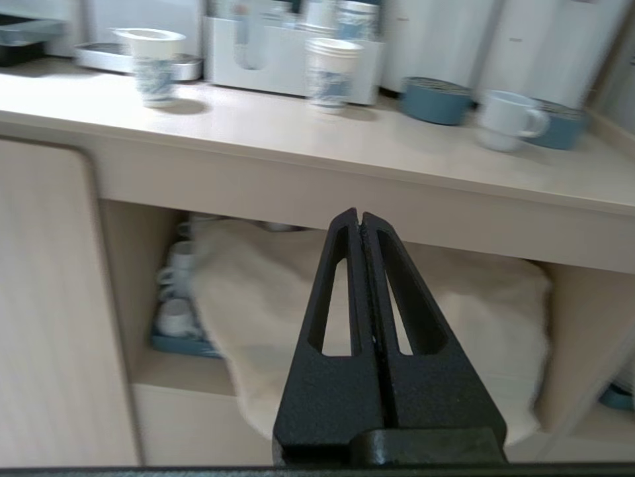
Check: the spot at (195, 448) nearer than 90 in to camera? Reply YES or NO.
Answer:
YES.
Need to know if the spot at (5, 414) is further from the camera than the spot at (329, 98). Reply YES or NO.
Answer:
YES.
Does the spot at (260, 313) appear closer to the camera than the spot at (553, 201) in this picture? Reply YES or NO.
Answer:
NO.
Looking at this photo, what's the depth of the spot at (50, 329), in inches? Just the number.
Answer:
28
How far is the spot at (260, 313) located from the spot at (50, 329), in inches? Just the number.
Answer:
14
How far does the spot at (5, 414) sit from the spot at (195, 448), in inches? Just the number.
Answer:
15
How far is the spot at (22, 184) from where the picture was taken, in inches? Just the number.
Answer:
22
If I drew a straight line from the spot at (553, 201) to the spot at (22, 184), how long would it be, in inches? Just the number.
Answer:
27
